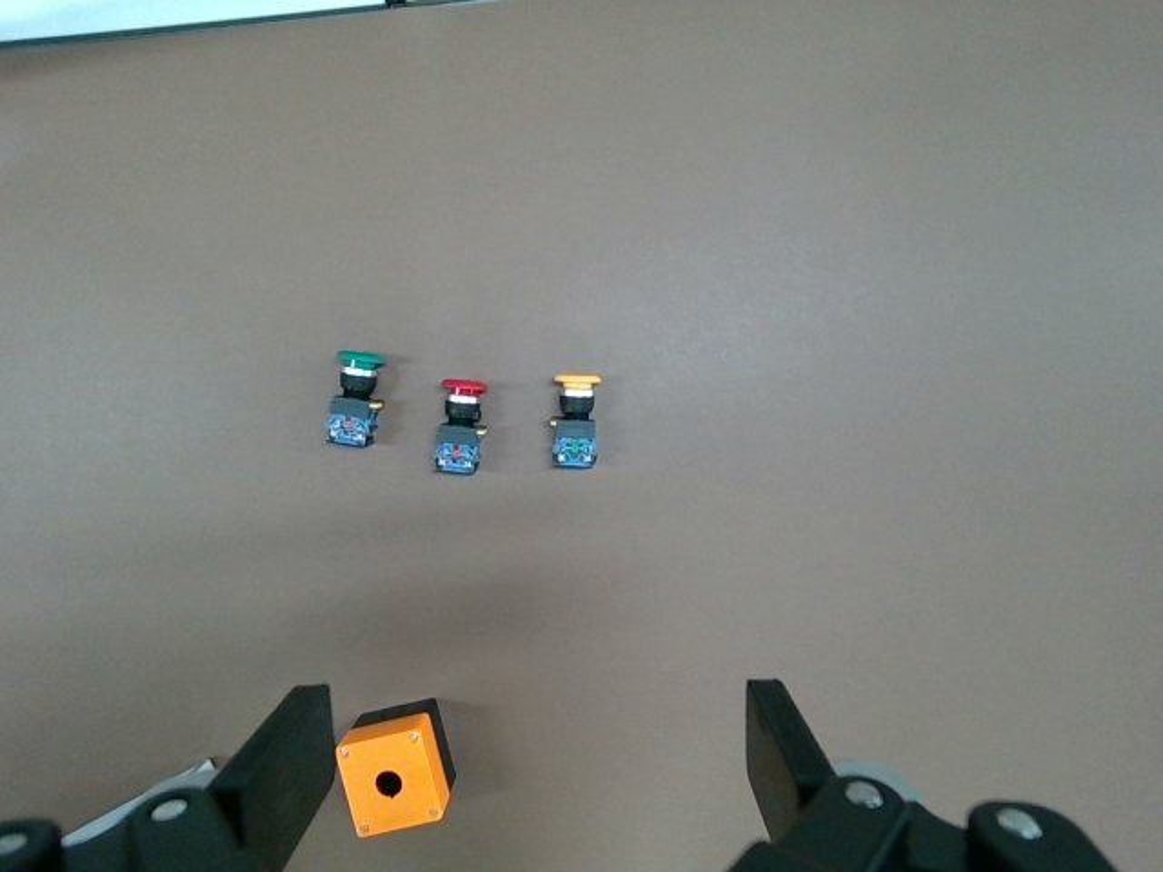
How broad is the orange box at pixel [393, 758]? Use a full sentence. The width across the orange box at pixel [393, 758] works out to 3.4 in.
